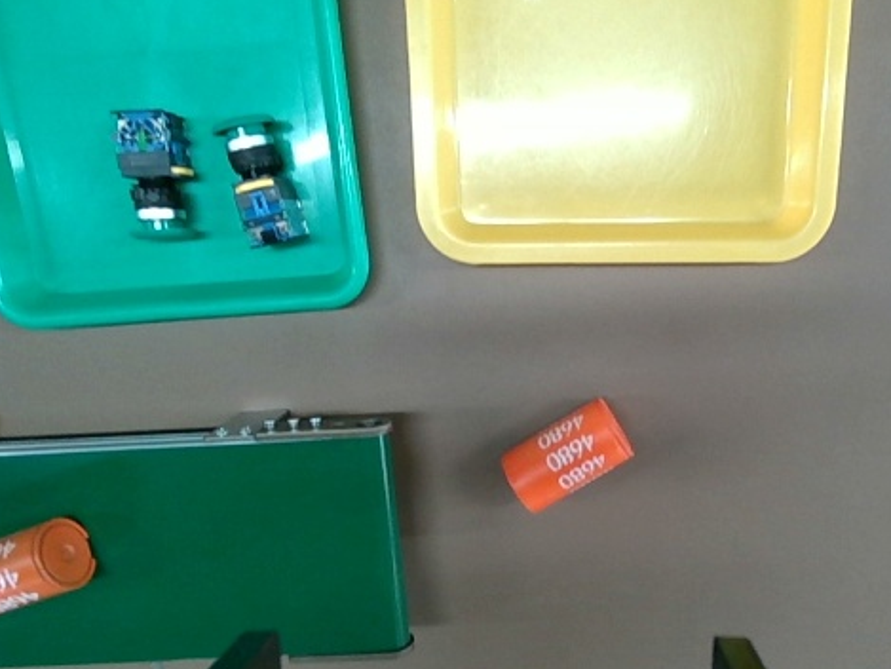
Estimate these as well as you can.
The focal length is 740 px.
<question>To set a sponge in the opposite half of the image from the part of the yellow tray at pixel [629, 88], should the robot put it in the right or left half?</question>
<answer>Left.</answer>
<question>Say someone nudges the orange printed cylinder at pixel [38, 563] straight away from the middle of the picture. Would it slide left or right?</question>
<answer>Left.</answer>
